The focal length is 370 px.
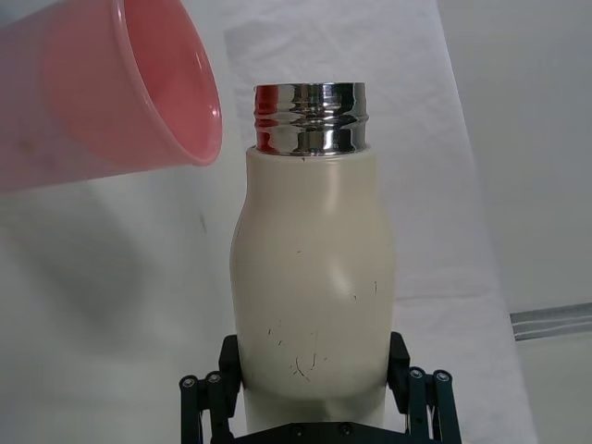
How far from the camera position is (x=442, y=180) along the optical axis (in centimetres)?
50.0

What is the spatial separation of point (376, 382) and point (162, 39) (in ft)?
0.539

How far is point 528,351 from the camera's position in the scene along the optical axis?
0.680m

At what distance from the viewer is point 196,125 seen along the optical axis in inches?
6.05

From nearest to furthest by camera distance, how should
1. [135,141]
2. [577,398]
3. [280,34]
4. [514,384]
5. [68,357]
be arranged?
[135,141], [68,357], [514,384], [280,34], [577,398]

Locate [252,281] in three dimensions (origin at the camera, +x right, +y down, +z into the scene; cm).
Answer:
(-1.7, 2.0, 13.5)

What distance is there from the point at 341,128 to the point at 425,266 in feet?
1.365

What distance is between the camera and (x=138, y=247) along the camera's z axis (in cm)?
22.1

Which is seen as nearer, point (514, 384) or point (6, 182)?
point (6, 182)

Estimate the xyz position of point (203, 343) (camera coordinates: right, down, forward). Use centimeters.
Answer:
(-7.3, 8.8, 27.7)

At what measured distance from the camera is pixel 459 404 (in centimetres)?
48.2

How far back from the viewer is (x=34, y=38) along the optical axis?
0.104m

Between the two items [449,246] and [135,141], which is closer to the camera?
[135,141]

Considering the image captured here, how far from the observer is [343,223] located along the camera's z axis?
0.415 ft

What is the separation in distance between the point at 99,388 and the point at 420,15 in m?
0.583

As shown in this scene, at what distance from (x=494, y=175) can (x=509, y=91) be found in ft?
0.534

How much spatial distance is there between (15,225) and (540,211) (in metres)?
0.792

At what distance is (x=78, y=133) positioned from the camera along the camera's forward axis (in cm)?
11.2

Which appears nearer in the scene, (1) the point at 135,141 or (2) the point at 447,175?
(1) the point at 135,141

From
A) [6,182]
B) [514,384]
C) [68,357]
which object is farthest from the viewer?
[514,384]

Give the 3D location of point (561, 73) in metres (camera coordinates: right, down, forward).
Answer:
(0.492, -0.290, 0.677)

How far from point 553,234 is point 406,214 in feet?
1.245

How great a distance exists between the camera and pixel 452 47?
731 millimetres
